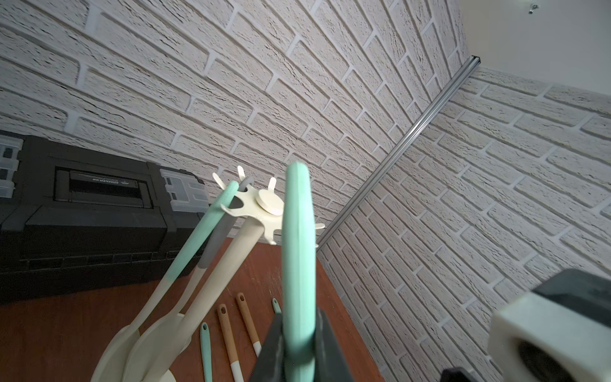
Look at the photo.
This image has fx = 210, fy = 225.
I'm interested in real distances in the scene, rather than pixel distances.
range point (x=319, y=15) to point (x=102, y=279) - 670 mm.
point (x=294, y=223) depth (from camera) - 73 mm.
true distance point (x=61, y=232) to point (x=490, y=142) - 1031 mm.
point (x=61, y=232) distance to camera - 298 mm.
point (x=533, y=218) vs point (x=490, y=142) farther - Point (x=490, y=142).
point (x=319, y=15) vs point (x=102, y=279) nearer - Point (x=102, y=279).
point (x=403, y=189) camera distance - 833 mm.
point (x=403, y=189) to point (x=294, y=223) dist - 860 mm.
